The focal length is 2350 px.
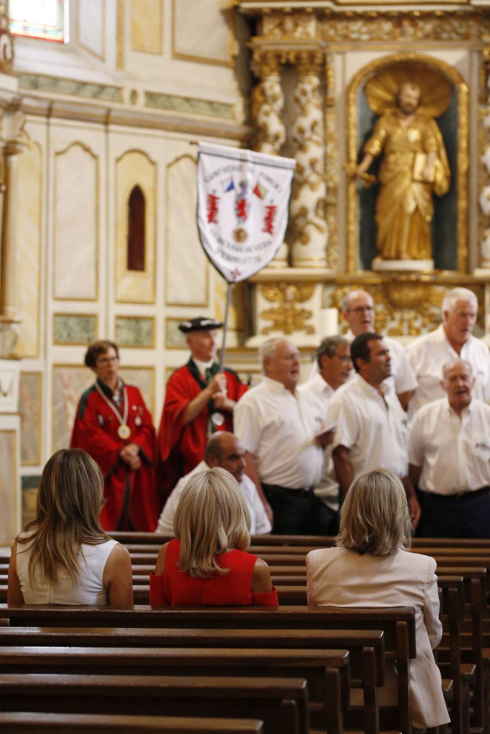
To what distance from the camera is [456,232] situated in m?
22.4

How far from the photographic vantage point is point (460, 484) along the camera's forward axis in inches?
470

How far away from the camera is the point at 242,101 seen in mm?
22203

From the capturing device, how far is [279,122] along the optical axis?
21750mm

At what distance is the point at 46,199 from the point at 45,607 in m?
13.5

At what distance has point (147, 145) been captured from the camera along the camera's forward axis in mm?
20906

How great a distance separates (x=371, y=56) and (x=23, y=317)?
4825mm

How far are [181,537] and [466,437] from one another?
5538 millimetres

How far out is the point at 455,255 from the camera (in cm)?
2244

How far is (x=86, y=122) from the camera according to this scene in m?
20.3

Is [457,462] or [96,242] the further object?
[96,242]

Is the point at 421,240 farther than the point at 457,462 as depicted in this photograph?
Yes

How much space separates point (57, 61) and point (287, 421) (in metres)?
8.45

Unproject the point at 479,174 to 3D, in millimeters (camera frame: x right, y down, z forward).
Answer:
(2200, -1802, 21984)

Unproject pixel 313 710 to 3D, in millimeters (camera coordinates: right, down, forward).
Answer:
(165, 832, 5672)

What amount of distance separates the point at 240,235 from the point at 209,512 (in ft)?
23.9

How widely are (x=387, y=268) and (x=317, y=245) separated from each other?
70 cm

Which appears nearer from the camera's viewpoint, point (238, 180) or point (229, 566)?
point (229, 566)

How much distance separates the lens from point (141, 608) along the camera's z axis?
640 cm

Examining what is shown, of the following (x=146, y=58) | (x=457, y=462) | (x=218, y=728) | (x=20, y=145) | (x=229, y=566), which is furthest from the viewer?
(x=146, y=58)

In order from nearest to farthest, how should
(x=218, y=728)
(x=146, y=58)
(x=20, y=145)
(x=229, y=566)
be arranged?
(x=218, y=728) < (x=229, y=566) < (x=20, y=145) < (x=146, y=58)

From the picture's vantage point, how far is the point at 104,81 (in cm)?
2048

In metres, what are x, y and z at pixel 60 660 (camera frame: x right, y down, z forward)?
(-0.40, 0.64, 5.09)
